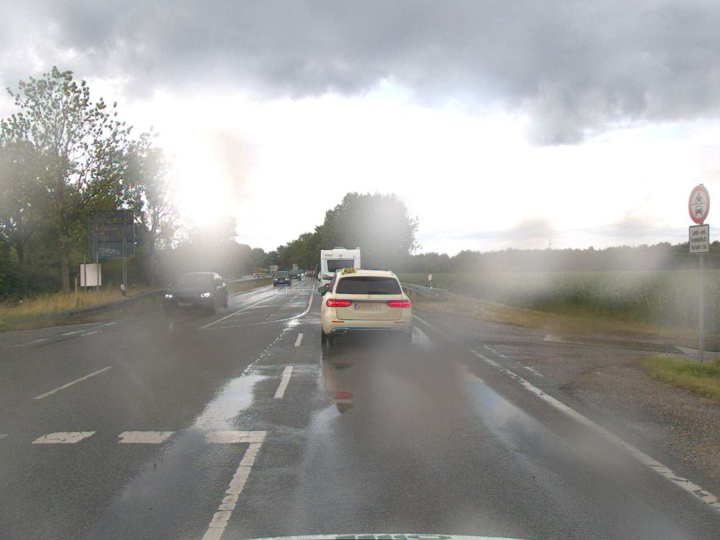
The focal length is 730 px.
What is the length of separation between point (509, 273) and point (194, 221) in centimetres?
2336

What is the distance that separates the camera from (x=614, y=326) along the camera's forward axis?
22.5 metres

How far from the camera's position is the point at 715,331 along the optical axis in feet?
67.3

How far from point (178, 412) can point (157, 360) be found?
187 inches

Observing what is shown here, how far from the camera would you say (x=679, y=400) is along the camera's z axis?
9.05m

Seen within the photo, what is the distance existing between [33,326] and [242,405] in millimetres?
16101

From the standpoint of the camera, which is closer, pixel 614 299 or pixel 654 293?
pixel 654 293

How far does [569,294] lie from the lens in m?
33.6

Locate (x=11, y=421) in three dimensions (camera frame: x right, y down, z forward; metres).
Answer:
(-3.52, 1.46, 7.33)

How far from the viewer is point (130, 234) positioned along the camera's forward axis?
42.7m

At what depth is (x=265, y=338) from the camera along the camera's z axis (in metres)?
15.8

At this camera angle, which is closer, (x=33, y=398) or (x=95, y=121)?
(x=33, y=398)

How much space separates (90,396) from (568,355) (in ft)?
28.6

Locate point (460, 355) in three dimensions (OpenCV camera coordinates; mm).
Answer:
(1769, 1430, 12793)

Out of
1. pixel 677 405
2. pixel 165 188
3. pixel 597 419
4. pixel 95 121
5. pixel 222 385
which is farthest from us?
pixel 165 188

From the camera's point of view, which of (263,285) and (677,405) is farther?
(263,285)

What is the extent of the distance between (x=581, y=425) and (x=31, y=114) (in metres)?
38.2

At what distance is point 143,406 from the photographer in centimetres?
805

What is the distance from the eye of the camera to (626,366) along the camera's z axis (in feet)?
40.3

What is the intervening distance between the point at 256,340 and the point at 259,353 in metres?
1.95

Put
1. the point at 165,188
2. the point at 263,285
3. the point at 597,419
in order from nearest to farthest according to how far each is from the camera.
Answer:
the point at 597,419 → the point at 165,188 → the point at 263,285

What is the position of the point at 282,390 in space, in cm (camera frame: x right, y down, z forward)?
(-98, 144, 913)

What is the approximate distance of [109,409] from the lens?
312 inches
